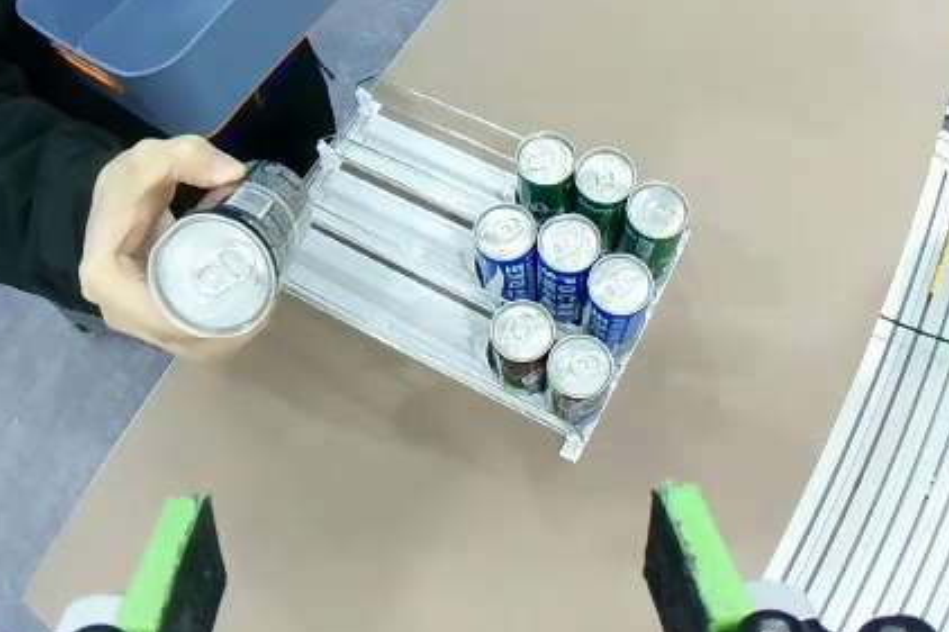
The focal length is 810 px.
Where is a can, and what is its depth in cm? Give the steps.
Position in the image: (504, 235)
Edge pixels: (477, 253), (534, 253)
Size in pixels = 534 − 477 = 57 px
True size ≈ 4.5 cm
Distance from the camera = focal length × true size / size in pixels = 810 × 4.5 / 57 = 63.9 cm
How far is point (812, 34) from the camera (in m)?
0.85
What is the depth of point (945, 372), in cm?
81.7
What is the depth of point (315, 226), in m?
0.83
